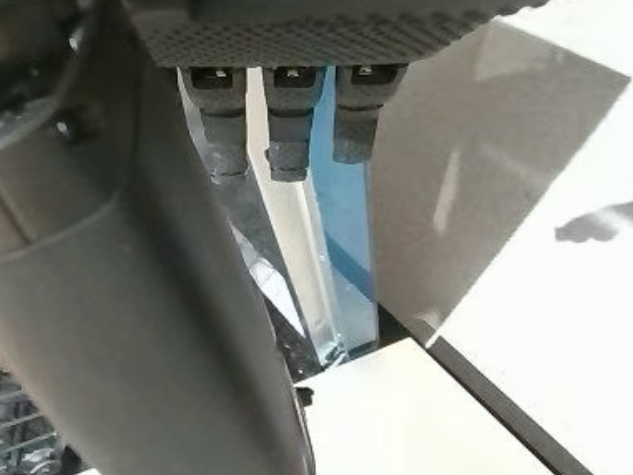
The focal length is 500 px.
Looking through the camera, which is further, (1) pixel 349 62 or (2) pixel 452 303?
(2) pixel 452 303

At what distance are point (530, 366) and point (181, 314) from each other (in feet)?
2.399

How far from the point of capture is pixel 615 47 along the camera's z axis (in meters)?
0.553

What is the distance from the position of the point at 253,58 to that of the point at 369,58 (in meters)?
0.020

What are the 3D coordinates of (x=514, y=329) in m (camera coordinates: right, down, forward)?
(0.259, 0.125, 0.710)

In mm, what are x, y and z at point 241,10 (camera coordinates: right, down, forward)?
(-10, -29, 68)

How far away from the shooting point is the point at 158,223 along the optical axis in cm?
5.8

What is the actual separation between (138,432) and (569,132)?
618 millimetres

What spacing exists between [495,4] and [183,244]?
0.169ft

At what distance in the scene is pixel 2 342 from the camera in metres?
0.063

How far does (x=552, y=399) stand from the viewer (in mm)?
708

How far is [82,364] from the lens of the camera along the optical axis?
0.063 meters

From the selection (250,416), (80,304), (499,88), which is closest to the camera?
(80,304)

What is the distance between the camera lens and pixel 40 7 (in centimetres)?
4.9

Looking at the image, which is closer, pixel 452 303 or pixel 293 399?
pixel 293 399

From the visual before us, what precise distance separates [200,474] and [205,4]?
70 millimetres

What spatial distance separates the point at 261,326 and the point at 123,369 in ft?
0.078

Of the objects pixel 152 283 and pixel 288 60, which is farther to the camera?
pixel 288 60

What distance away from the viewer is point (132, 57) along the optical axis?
5.5 cm

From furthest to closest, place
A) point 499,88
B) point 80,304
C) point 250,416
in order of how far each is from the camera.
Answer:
point 499,88 → point 250,416 → point 80,304

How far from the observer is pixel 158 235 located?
59mm

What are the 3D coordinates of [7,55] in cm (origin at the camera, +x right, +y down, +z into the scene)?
(-3.2, -1.9, 5.0)

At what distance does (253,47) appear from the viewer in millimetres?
83
